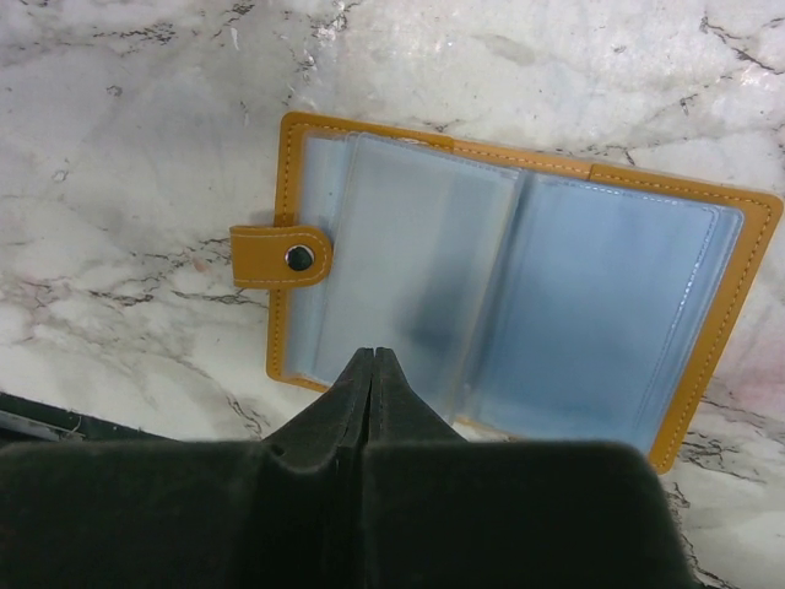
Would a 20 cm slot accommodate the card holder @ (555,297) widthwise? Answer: yes
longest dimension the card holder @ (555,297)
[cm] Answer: It measures roughly 15.5 cm.
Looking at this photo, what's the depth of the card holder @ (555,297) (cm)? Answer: Maybe 15.8 cm.
